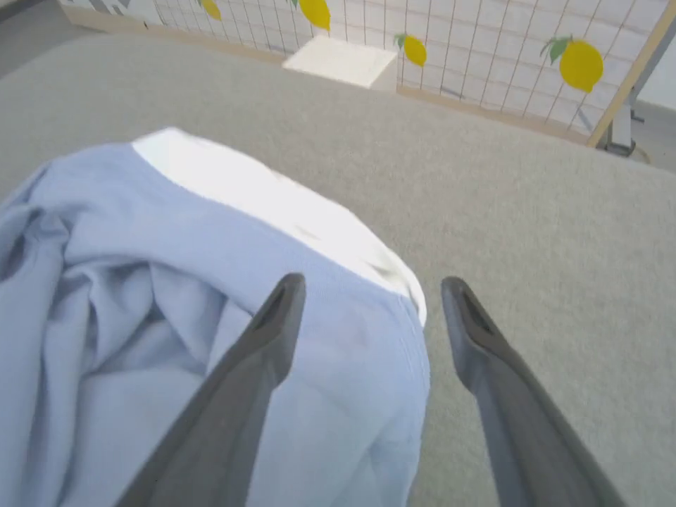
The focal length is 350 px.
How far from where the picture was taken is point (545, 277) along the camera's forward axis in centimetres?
20.1

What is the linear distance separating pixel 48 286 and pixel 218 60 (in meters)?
0.306

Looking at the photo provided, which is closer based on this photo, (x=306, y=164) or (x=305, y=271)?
(x=305, y=271)

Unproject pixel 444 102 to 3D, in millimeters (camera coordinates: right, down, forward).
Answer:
(256, -361, 811)

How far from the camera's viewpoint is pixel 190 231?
181 mm

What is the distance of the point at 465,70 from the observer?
0.732m

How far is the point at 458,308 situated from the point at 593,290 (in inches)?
6.23

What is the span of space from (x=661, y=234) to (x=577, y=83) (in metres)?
0.582

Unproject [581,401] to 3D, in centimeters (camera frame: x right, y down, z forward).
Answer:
(11.9, 7.3, 16.1)

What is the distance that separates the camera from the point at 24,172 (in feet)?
0.935

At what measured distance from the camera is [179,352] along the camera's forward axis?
17.2cm

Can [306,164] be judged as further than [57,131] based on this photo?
No

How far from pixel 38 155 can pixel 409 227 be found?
31.1 cm

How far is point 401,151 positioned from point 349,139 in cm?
4.4

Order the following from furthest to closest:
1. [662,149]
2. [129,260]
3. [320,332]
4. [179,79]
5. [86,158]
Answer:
[662,149] → [179,79] → [86,158] → [129,260] → [320,332]

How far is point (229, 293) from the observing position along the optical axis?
167 millimetres

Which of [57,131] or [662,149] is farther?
[662,149]

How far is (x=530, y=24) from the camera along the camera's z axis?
60.5 cm

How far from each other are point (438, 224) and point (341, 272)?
0.089 metres

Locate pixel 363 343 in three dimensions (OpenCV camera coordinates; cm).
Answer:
(1.1, 4.0, 15.1)

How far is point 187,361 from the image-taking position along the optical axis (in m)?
0.168

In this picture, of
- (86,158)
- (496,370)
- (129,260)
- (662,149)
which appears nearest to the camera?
(496,370)

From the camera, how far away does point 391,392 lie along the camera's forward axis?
14.1cm
